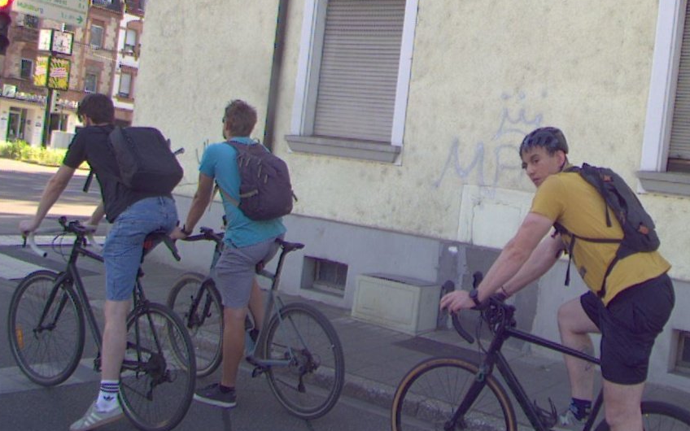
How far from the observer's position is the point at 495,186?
744 cm

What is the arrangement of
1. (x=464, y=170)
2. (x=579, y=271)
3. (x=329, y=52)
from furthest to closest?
(x=329, y=52), (x=464, y=170), (x=579, y=271)

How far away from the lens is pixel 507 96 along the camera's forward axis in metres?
7.36

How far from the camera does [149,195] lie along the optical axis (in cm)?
458

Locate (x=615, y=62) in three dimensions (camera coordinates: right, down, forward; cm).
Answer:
(236, -128, 673)

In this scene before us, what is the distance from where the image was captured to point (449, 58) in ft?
25.5

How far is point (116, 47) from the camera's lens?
68824 mm

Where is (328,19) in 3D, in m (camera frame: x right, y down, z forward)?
(-0.16, -2.11, 9.00)

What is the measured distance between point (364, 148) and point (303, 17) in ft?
5.74

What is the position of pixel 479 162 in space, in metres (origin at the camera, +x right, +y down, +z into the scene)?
(1.29, -0.49, 7.54)

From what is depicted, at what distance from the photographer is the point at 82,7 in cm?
1155

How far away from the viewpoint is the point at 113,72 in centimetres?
6896

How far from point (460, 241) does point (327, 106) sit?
2.29 meters

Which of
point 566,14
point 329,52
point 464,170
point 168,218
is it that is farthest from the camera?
point 329,52

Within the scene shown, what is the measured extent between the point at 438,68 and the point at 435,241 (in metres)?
1.65

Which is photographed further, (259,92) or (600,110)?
(259,92)

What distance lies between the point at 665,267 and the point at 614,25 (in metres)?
3.81

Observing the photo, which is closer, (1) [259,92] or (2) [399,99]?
(2) [399,99]

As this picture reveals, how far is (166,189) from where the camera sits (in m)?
4.67

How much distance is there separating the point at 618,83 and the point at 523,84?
3.01ft

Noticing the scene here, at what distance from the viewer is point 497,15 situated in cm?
745

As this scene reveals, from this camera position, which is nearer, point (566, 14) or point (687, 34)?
point (687, 34)

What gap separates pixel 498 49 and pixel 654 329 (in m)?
4.55
